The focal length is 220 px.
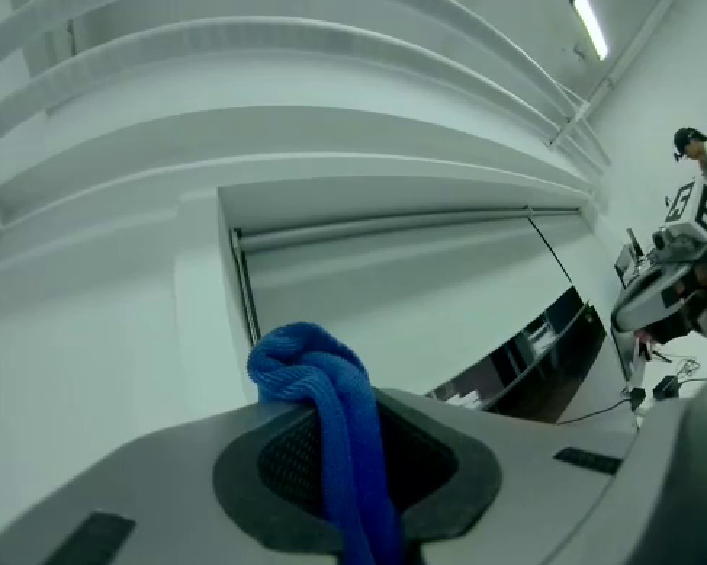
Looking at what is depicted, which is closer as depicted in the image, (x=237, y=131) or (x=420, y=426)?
(x=420, y=426)

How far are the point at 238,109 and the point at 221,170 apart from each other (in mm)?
189

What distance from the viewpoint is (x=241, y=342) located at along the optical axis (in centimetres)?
39.8

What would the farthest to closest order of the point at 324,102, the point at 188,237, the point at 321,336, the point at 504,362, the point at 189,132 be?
the point at 504,362 > the point at 324,102 > the point at 189,132 > the point at 188,237 > the point at 321,336

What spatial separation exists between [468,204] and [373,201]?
55.7 cm

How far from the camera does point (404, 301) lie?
0.704 m

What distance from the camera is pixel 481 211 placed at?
3.410 ft

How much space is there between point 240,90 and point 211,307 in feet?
2.235

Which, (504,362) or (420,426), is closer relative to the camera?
(420,426)

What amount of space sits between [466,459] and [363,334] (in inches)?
22.72

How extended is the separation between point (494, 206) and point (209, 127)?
4.521 ft

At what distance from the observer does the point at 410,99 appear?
0.739 metres

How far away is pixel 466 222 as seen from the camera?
101.3 cm

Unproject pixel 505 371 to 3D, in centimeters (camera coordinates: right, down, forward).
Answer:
(64.7, 37.9, 79.3)

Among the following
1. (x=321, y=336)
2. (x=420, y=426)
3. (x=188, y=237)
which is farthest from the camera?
(x=188, y=237)

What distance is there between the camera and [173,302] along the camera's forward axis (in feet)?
1.110

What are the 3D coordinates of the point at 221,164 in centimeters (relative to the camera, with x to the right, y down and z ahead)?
(-37.1, -33.1, 51.4)

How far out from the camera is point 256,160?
552 millimetres

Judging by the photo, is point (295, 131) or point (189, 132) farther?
point (295, 131)

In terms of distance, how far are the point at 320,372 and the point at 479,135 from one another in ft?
4.141

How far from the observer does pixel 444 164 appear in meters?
0.806

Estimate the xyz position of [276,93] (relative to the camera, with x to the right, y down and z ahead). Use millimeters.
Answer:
(-241, -598, 539)

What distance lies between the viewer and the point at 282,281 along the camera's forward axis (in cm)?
63.0
